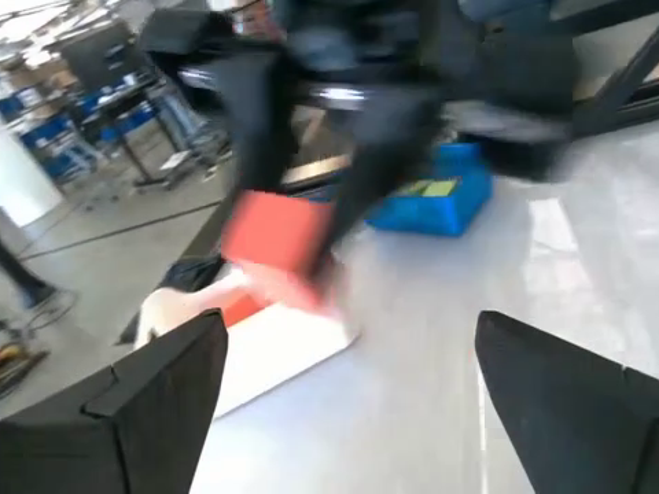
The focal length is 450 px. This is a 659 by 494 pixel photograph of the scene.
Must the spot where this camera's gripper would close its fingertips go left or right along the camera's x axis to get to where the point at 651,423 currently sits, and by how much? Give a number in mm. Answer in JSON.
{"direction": "right", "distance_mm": 37}

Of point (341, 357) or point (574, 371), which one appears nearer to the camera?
point (574, 371)

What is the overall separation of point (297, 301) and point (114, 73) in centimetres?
430.1

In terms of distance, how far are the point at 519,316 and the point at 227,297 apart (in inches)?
11.29

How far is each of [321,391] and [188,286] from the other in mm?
311

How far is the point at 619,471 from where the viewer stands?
0.07 meters

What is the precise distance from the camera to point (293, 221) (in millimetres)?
156

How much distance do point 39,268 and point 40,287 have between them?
84.1 cm

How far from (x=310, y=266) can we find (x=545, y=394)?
0.289 ft

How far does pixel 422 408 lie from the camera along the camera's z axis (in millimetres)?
329

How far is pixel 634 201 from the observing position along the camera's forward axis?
0.41 metres

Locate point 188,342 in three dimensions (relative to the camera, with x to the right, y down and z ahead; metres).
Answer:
(-0.027, 0.018, 0.083)

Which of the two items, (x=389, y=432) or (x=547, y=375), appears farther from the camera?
(x=389, y=432)

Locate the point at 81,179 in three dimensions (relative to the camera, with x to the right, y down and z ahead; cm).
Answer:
(-278.6, -76.4, 487.2)

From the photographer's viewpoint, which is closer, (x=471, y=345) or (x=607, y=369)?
(x=607, y=369)

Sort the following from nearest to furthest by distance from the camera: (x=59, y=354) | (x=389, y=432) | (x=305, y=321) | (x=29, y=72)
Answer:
(x=389, y=432)
(x=305, y=321)
(x=59, y=354)
(x=29, y=72)

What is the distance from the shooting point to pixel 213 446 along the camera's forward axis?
1.232 ft

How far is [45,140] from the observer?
15.183 feet

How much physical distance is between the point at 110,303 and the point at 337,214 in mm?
2863

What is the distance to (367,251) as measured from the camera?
20.73 inches

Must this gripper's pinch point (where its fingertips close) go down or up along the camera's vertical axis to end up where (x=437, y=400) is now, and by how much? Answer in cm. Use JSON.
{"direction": "down", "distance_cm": 9.3}

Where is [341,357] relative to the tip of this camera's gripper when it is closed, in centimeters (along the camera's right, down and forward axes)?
(0.4, 8.0, 29.4)

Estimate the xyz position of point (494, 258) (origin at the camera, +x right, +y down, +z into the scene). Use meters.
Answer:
(0.157, 0.011, 0.429)

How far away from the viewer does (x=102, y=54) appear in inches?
144.31

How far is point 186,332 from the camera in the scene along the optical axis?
0.09 meters

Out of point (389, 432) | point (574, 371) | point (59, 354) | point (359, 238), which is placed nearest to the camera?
point (574, 371)

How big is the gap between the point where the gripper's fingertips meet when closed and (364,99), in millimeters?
101
